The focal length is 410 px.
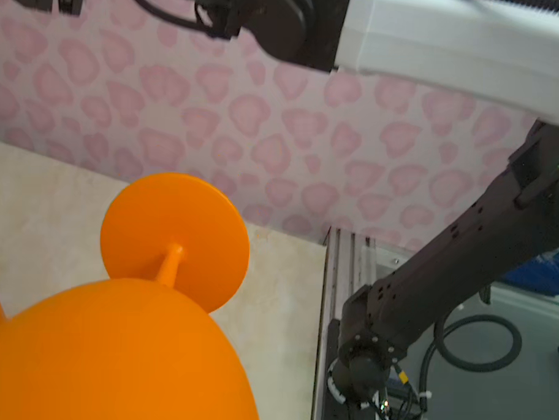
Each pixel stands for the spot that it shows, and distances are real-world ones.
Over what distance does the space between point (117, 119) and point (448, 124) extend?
569 millimetres

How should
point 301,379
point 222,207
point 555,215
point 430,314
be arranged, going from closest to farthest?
point 222,207
point 555,215
point 430,314
point 301,379

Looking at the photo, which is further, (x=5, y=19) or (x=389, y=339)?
(x=5, y=19)

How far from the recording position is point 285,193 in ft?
2.591

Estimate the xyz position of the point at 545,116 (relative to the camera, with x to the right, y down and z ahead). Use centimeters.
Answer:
(17.4, -5.5, 28.5)

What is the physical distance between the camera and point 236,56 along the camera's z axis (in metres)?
0.671

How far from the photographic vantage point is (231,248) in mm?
165

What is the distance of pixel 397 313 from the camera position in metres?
0.417

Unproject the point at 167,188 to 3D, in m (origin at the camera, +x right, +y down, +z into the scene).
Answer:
(-0.045, -0.007, 0.163)

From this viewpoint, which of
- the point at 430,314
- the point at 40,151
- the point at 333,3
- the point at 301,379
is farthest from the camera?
the point at 40,151

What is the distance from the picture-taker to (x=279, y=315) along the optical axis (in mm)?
618

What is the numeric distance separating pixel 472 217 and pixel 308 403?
306mm

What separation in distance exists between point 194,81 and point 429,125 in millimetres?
388

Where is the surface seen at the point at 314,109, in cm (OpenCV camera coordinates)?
(5.4, -15.0, 69.6)

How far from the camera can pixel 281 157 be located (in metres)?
0.752

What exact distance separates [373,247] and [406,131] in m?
0.213

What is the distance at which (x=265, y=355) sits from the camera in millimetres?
562

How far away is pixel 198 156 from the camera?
77.6 centimetres

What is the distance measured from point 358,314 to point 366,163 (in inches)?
12.83

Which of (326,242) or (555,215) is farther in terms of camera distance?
(326,242)

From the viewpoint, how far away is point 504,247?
33.8 centimetres

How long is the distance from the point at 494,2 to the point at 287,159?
0.496 meters

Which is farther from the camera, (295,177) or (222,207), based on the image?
(295,177)
